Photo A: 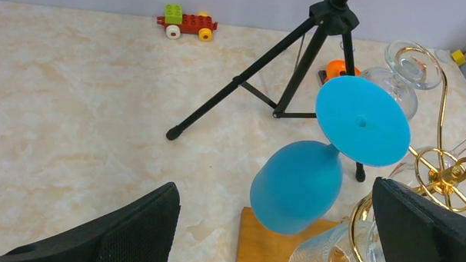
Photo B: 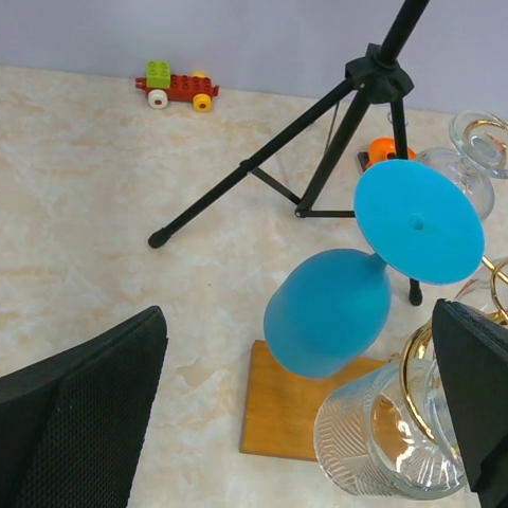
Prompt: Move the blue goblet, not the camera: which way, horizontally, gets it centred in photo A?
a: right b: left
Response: b

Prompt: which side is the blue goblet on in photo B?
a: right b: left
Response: a

